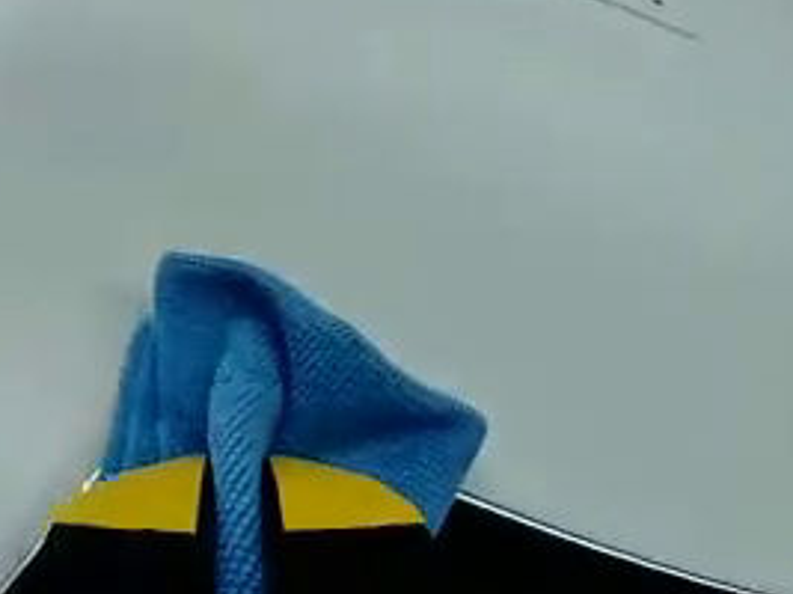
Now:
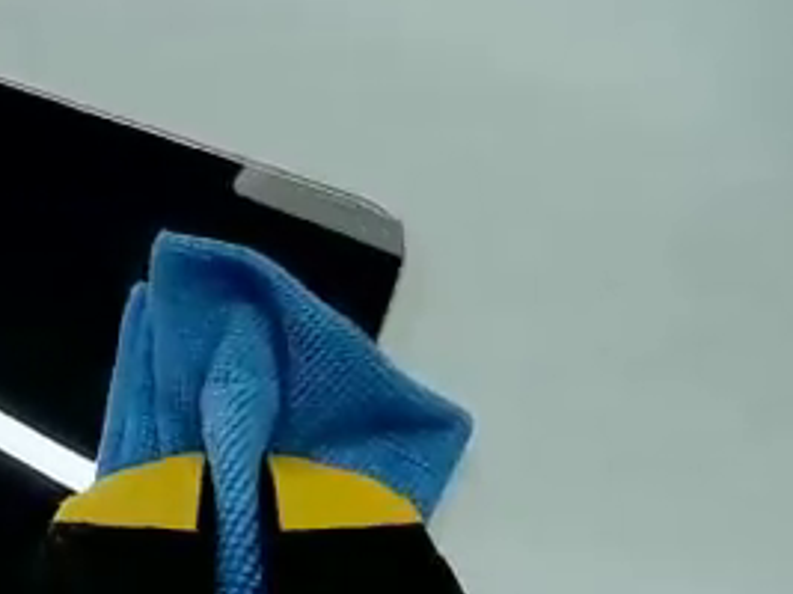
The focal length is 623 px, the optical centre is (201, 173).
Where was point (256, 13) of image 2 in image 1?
[698, 312]
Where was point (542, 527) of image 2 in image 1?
out of view
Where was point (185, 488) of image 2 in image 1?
on the gripper
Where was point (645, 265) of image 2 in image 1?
out of view
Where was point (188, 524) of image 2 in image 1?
on the gripper
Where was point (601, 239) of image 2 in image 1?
out of view
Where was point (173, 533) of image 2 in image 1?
on the gripper
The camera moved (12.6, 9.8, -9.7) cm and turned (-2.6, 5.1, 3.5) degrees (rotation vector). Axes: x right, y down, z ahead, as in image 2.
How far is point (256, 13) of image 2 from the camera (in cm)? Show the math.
In image 1: (698, 312)
Lens distortion: too large to triangulate
Estimated depth ≈ 26.4 cm
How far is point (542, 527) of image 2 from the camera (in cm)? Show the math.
In image 1: out of view, so can't triangulate
Estimated depth ≈ 11.3 cm
